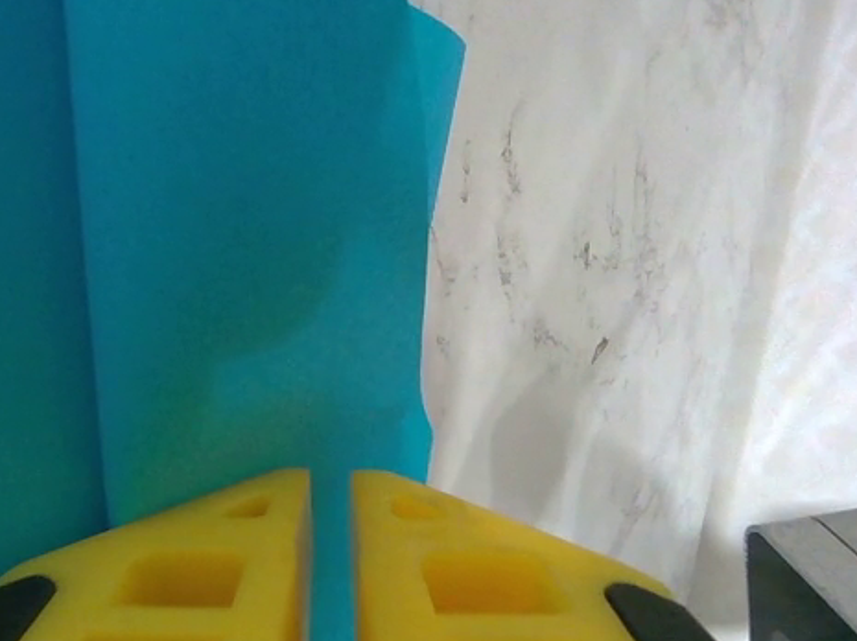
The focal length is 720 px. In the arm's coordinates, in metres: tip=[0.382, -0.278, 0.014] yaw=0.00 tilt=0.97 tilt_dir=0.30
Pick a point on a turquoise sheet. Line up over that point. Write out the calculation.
Turquoise sheet: at (257, 87)
Going straight down, the gripper lands at: (314, 500)
Offset right in the image ~ -0.006 m
Offset up in the image ~ 0.054 m
Image right, in the arm's axes = (cos(yaw), sin(yaw)) = (cos(0.00), sin(0.00)) = (1.000, 0.000)
Image up, in the arm's axes = (-sin(yaw), cos(yaw)) = (0.000, 1.000)
Move = offset right * image right + offset up * image up = -0.006 * (1.000, 0.000) + 0.054 * (0.000, 1.000) = (-0.006, 0.054) m
Goal = tip + move = (0.382, -0.278) + (-0.006, 0.054) = (0.376, -0.224) m
Length of the move = sqrt((-0.006)**2 + 0.054**2) = 0.054 m
Lined up before the move (within 0.02 m)? 0.054 >= 0.02, so no
